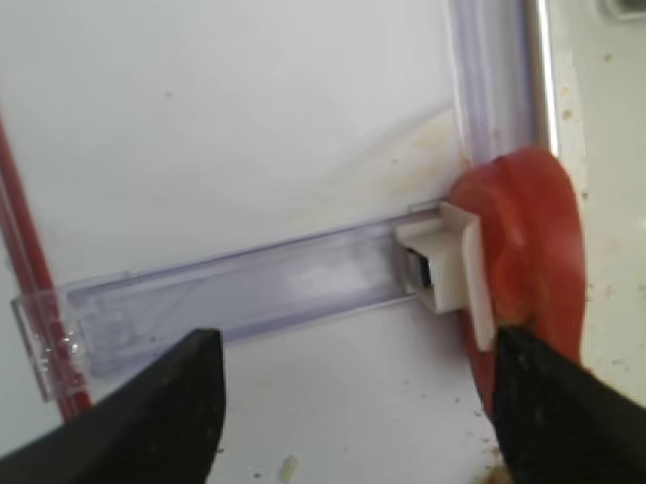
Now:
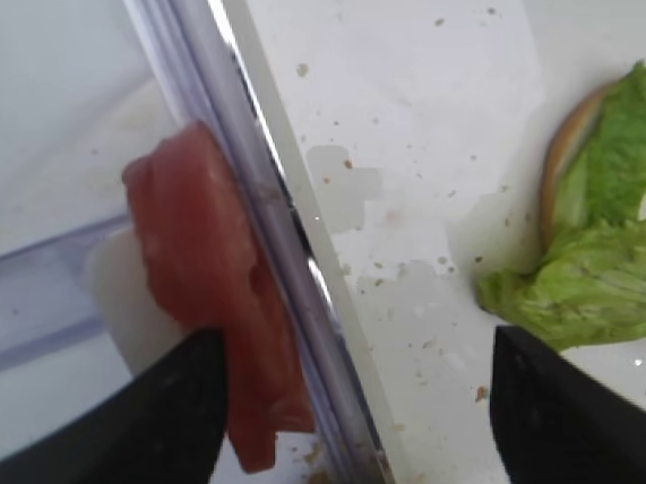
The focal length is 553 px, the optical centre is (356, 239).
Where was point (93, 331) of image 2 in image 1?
[358, 308]
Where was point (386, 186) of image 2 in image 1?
[610, 217]
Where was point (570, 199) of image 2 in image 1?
out of view
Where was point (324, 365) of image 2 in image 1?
hidden
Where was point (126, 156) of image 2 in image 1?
[416, 167]
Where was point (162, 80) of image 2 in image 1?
[457, 111]
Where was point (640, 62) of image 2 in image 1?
out of view
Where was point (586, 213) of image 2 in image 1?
out of view
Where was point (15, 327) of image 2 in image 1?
[302, 295]
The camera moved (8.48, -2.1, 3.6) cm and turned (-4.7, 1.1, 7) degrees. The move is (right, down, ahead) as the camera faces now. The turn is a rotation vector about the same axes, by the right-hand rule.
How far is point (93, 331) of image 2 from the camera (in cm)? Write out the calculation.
In image 1: (358, 308)
Lens distortion: small
With the camera's turn undone = (358, 308) rotated by (4.7, -1.1, -7) degrees = (353, 262)
Disparity in x = 353 − 93 = 260 px
Pixels from centre = 353 − 356 = -3 px
Depth = (focal length × move right − pixels from centre × move ahead) / disparity = (553 × 8.48 − (-3) × 3.6) / 260 = (4689.44 − (-10.8)) / 260 = 4700.24 / 260 = 18.1 cm
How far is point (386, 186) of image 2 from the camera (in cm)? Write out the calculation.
In image 1: (610, 217)
Lens distortion: small
With the camera's turn undone = (610, 217) rotated by (4.7, -1.1, -7) degrees = (592, 142)
Disparity in x = 592 − 386 = 206 px
Pixels from centre = 592 − 356 = 236 px
Depth = (focal length × move right − pixels from centre × move ahead) / disparity = (553 × 8.48 − 236 × 3.6) / 206 = (4689.44 − 849.6) / 206 = 3839.84 / 206 = 18.6 cm
